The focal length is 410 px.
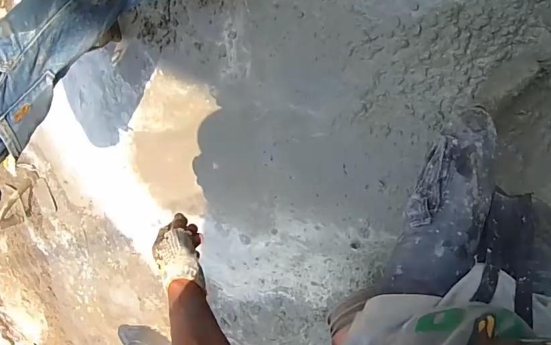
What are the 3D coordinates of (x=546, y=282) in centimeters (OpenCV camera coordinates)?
(36.3, 15.7, 45.9)

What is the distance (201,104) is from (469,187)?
3.159 feet

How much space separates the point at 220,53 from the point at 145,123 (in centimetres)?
43.4

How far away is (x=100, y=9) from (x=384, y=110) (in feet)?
2.527

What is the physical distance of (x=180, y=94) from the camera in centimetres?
132.3

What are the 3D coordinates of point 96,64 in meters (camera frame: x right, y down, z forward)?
(-0.726, -0.405, 1.472)

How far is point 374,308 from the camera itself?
0.483 meters

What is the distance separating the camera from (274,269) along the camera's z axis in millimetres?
1472

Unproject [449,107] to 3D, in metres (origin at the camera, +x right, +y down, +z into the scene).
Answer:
(0.452, -0.172, 0.998)

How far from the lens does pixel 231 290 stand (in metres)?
1.616

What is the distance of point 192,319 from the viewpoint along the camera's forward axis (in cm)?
47.8

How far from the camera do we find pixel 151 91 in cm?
139.0

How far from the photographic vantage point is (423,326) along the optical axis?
1.136 ft

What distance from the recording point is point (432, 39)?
945 mm

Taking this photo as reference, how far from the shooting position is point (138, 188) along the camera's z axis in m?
1.643

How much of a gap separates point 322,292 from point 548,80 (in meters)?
1.018
